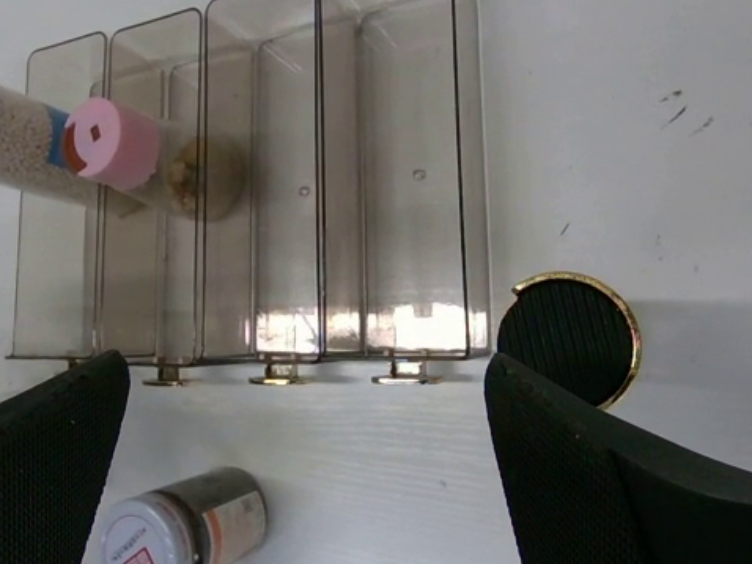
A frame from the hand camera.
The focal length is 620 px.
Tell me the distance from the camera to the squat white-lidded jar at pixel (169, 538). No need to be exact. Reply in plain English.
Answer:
I'd estimate 33 centimeters.
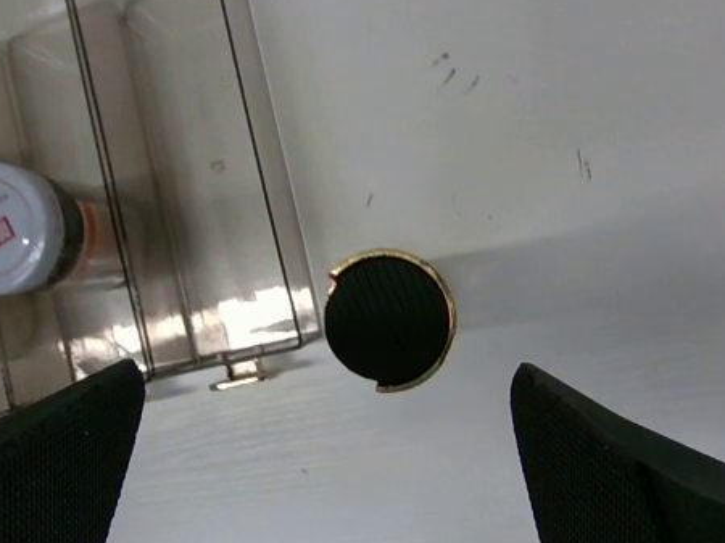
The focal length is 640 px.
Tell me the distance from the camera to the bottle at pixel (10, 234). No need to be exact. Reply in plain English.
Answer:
I'd estimate 28 centimeters.
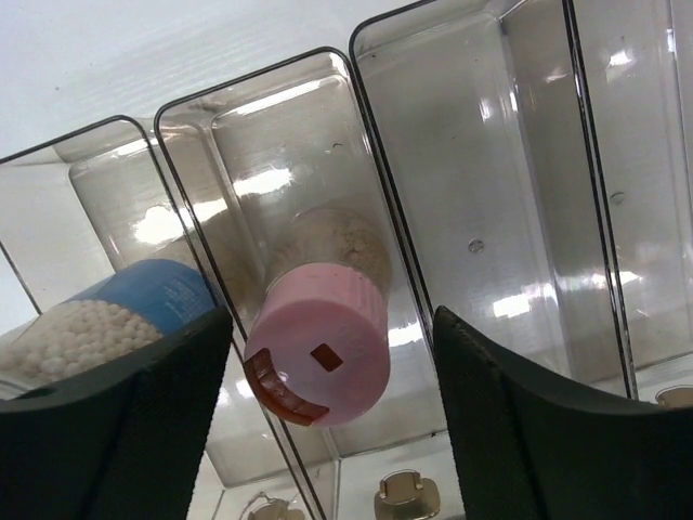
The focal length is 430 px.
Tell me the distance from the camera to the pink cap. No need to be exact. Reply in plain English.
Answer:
I'd estimate 13 centimeters.
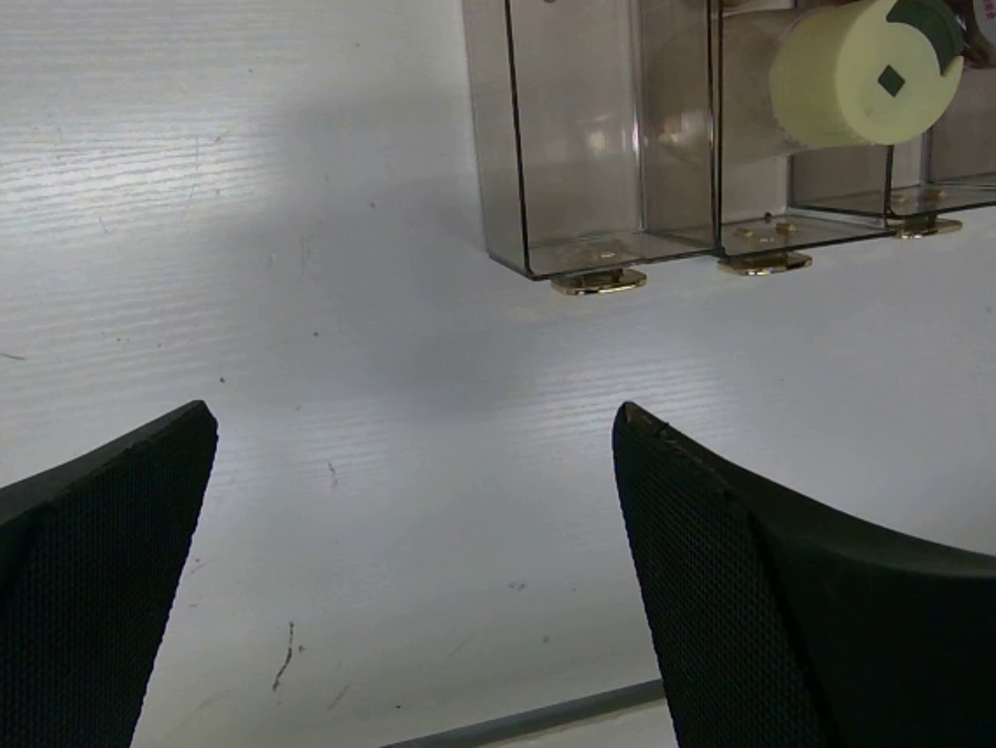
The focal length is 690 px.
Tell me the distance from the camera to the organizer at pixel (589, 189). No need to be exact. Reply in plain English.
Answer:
I'd estimate 32 centimeters.
